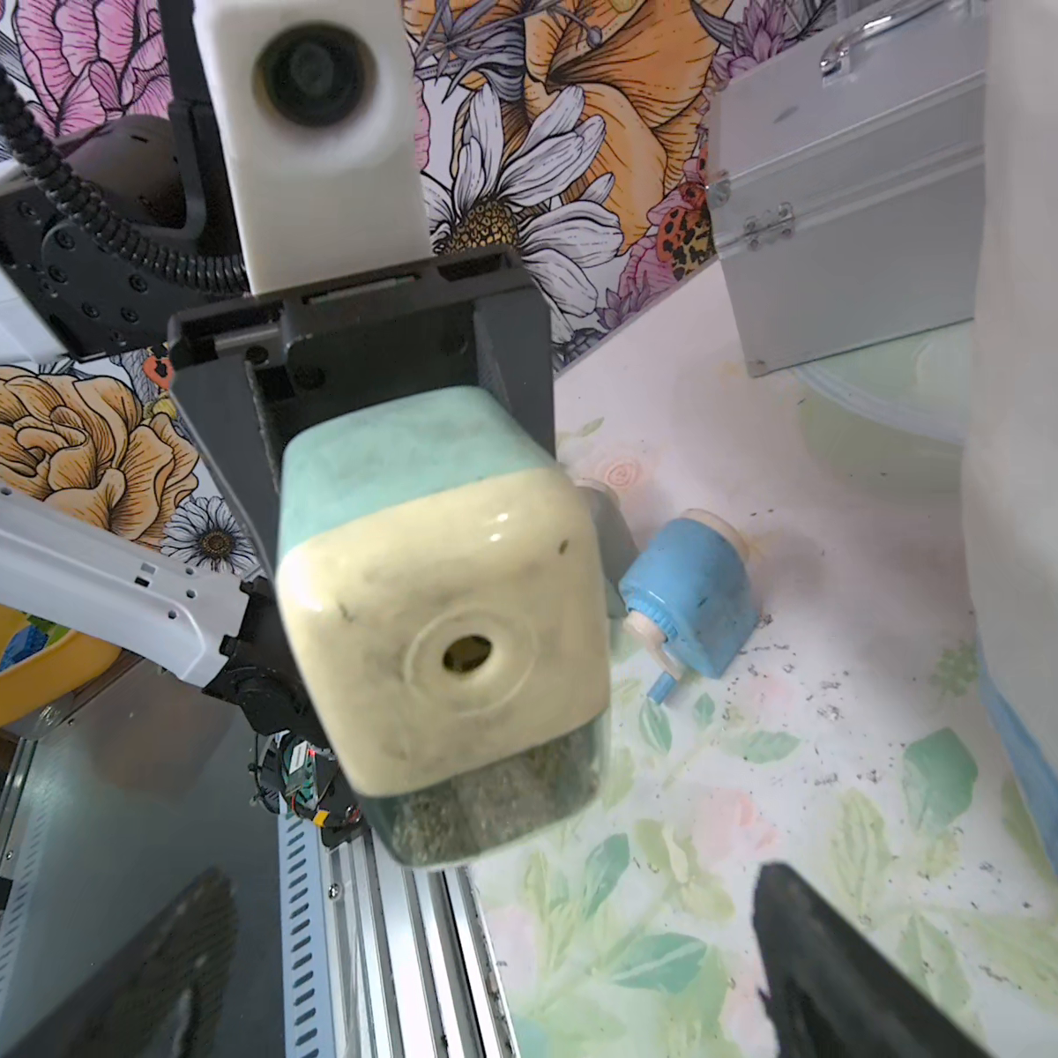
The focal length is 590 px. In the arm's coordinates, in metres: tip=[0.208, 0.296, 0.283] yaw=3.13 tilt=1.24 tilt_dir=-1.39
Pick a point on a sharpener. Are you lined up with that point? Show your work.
Sharpener: pixel (440, 622)
Spot straight below the gripper: (782, 1039)
Offset right in the picture ~ 0.008 m, after correcting for the viewing angle (in raw pixels, the point is left of the landing spot)
Offset up in the picture ~ 0.027 m
Picture right, in the arm's axes = (cos(yaw), sin(yaw)) = (cos(3.13), sin(3.13)) = (-1.000, 0.012)
Picture up, in the arm's axes = (-sin(yaw), cos(yaw)) = (-0.012, -1.000)
Move = offset right * picture right + offset up * picture up = 0.008 * (-1.000, 0.012) + 0.027 * (-0.012, -1.000) = (-0.008, -0.027) m
Target = tip + move = (0.208, 0.296) + (-0.008, -0.027) = (0.200, 0.269) m
Length of the move = sqrt((-0.008)**2 + (-0.027)**2) = 0.028 m
Lined up (within 0.02 m)? 0.028 >= 0.02, so no
